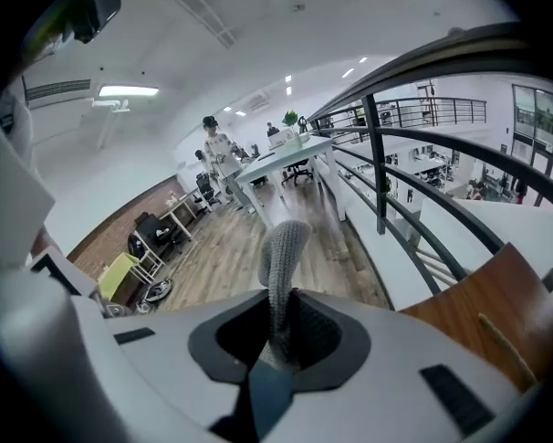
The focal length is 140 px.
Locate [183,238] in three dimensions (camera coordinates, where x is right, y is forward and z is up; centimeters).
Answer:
(-221.0, 295.4, -41.0)

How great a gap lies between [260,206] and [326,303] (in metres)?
1.182

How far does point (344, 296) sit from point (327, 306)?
87.1cm

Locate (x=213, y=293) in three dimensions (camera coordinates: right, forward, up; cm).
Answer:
(-62.4, 122.3, -71.4)

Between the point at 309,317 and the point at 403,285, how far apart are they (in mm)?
834

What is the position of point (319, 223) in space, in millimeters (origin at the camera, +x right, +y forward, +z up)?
(446, 1384, -19)

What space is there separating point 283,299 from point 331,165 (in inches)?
42.68

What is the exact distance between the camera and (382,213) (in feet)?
2.361

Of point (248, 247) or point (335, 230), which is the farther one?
point (248, 247)

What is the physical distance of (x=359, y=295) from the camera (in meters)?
0.696

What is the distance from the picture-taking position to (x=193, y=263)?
6.156 feet

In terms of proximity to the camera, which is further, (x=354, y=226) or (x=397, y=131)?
(x=354, y=226)

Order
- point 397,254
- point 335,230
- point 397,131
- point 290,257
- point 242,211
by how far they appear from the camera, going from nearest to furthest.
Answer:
point 290,257 → point 397,131 → point 397,254 → point 335,230 → point 242,211

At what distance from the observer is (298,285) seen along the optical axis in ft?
3.104

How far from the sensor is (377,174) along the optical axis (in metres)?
0.621

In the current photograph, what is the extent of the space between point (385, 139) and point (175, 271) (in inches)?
198.60

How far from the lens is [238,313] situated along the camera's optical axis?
6.7 cm

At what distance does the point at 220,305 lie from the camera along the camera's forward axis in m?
0.073

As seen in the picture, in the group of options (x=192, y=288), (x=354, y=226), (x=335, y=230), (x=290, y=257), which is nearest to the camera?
(x=290, y=257)

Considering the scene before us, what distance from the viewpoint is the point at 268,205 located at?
2304 mm

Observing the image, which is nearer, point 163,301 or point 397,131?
point 397,131

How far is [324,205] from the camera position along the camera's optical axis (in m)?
1.611

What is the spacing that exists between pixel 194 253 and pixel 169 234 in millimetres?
1156
